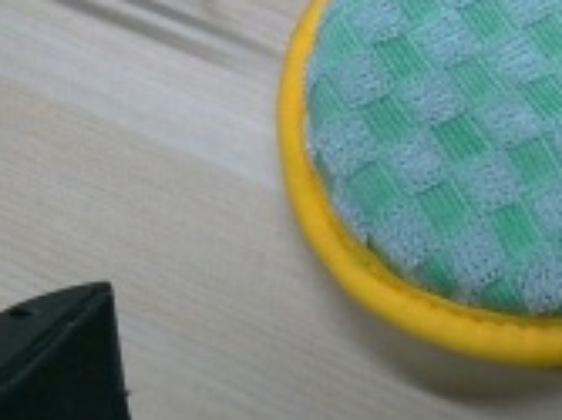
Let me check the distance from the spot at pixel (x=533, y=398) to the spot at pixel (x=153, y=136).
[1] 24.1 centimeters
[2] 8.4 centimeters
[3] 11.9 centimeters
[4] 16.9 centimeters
3
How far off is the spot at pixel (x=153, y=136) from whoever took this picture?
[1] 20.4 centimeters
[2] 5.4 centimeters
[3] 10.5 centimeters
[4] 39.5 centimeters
1
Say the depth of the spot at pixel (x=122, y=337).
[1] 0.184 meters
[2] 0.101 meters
1
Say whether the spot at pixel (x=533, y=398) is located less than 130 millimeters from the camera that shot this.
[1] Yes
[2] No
2
